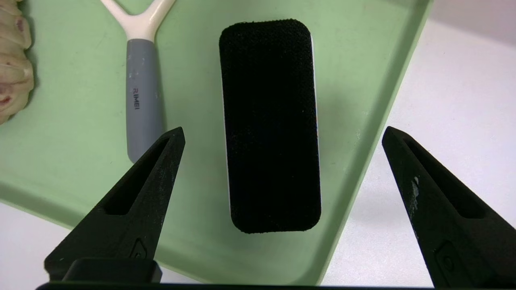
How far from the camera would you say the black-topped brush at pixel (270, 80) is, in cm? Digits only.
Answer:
15.7
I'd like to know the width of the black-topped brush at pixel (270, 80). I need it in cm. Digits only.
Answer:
5.5
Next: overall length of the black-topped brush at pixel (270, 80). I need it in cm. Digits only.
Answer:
12.7
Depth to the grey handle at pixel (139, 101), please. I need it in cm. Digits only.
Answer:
16.8
